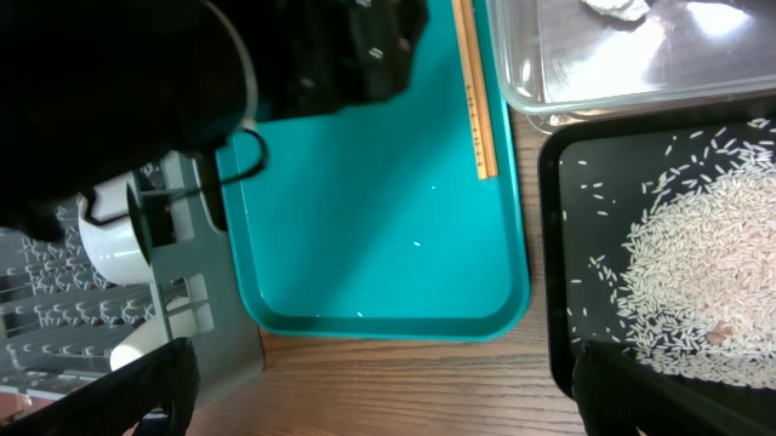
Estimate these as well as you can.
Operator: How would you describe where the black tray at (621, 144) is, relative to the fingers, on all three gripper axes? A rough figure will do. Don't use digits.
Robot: sixteen centimetres right; one centimetre up; nineteen centimetres forward
